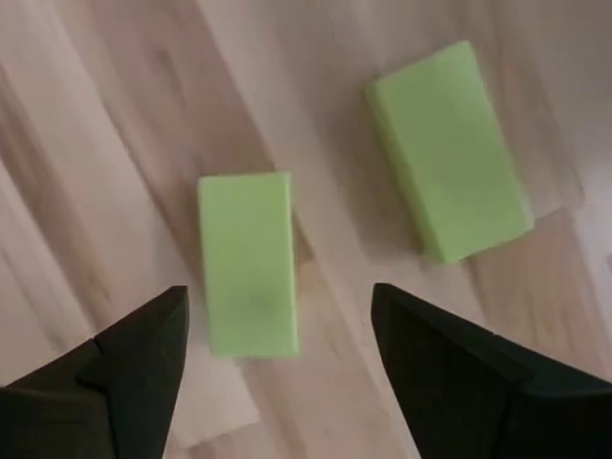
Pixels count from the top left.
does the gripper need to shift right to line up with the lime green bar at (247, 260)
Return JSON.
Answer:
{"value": false}
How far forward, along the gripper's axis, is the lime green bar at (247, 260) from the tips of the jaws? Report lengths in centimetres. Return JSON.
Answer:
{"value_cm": 3.1}
